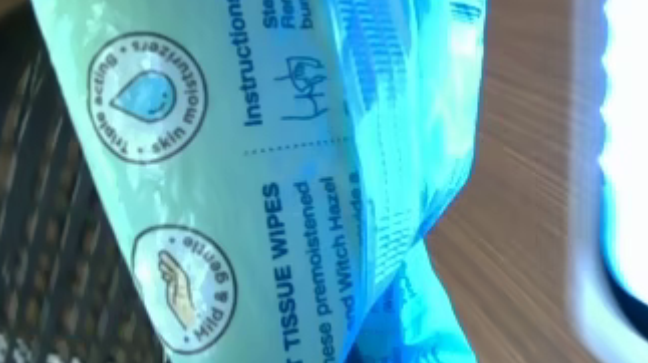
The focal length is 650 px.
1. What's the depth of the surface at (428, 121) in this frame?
84 millimetres
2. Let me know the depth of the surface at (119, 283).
498 millimetres
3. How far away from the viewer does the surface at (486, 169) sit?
304 millimetres
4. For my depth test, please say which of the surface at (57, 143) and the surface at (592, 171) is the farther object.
the surface at (57, 143)
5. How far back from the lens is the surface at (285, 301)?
68 millimetres
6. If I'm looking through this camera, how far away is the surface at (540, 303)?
248 millimetres
